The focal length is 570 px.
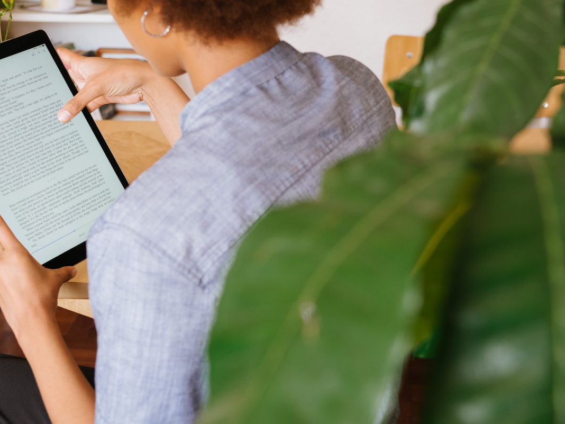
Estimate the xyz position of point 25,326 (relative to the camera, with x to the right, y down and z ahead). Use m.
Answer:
(-0.36, 0.16, 0.80)

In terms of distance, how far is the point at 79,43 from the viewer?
251 cm

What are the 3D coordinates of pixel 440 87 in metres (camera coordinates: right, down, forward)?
(0.08, -0.06, 0.29)

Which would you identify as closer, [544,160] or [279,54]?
[544,160]

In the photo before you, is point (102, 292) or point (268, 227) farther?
point (102, 292)

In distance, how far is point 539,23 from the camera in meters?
0.31

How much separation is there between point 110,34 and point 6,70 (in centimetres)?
172

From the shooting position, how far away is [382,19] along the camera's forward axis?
2553 millimetres

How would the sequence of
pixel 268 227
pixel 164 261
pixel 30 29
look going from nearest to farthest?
pixel 268 227, pixel 164 261, pixel 30 29

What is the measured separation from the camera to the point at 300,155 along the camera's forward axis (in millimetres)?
635

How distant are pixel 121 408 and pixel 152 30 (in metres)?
0.47

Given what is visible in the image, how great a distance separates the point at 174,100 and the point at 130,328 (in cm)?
71

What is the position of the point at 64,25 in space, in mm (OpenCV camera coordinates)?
(-937, -804, 2453)

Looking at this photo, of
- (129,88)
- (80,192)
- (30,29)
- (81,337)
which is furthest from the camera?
(30,29)

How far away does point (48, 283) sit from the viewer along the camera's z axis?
83 cm

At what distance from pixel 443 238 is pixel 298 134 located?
0.45m

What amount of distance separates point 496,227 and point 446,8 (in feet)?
0.78

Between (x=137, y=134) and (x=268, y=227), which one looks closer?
(x=268, y=227)

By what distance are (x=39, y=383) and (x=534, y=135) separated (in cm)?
122

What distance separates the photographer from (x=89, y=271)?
1.97ft

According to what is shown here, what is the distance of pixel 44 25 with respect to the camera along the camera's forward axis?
8.07 ft

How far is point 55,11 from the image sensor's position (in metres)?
2.18

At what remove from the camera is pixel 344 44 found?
2.62 metres
